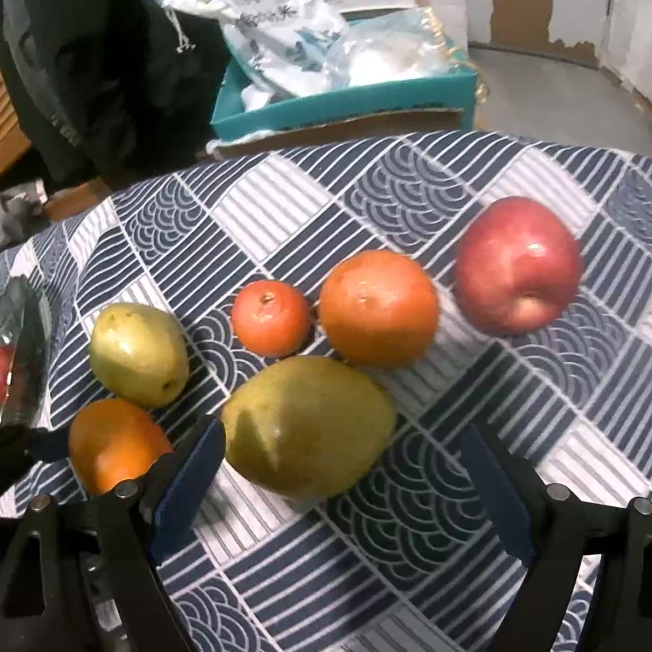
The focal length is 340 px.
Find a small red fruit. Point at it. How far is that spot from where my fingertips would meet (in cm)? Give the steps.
Where the fingertips would meet: at (344, 425), depth ≈ 12.9 cm
Small red fruit: at (269, 312), depth ≈ 17.5 cm
Ahead = object depth - fingertip depth = 17.5 - 12.9 = 4.6 cm
Right of the fingertips ≈ -3.9 cm
Down from the fingertips ≈ -4.7 cm
Total distance = sqrt(ahead^2 + right^2 + down^2) = sqrt(4.6^2 + (-3.9)^2 + (-4.7)^2) = 7.6 cm
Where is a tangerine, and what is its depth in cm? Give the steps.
Pixel: (379, 300)
Edge pixels: (318, 308), (439, 308)
Size in pixels = 439 - 318 = 121 px
Physical size ≈ 6.0 cm
Depth = focal length * physical size / size in pixels = 340 * 6.0 / 121 = 16.9 cm
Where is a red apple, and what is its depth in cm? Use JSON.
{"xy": [518, 258], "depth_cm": 13.4}
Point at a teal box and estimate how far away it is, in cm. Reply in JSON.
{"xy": [452, 90], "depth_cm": 32.0}
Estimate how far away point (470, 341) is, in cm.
18.9
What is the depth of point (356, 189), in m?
0.229
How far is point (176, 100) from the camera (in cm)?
44.5
